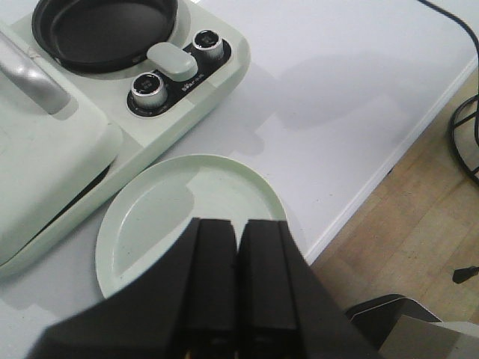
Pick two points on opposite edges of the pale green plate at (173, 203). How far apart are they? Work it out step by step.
Actual size ≈ 17.4 cm
Edges: (96, 245), (262, 177)
Size in pixels = √((262 − 96)² + (245 − 177)²) = 179 px
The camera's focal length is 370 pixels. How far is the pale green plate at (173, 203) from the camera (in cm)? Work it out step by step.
Distance = focal length × actual size ÷ size in pixels = 370 × 17.4 ÷ 179 = 36.0 cm
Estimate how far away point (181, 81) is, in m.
0.35
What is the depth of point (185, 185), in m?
0.39
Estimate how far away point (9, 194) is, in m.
0.29
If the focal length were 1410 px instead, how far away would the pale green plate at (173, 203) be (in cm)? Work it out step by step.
Distance = focal length × actual size ÷ size in pixels = 1410 × 17.4 ÷ 179 = 137.1 cm
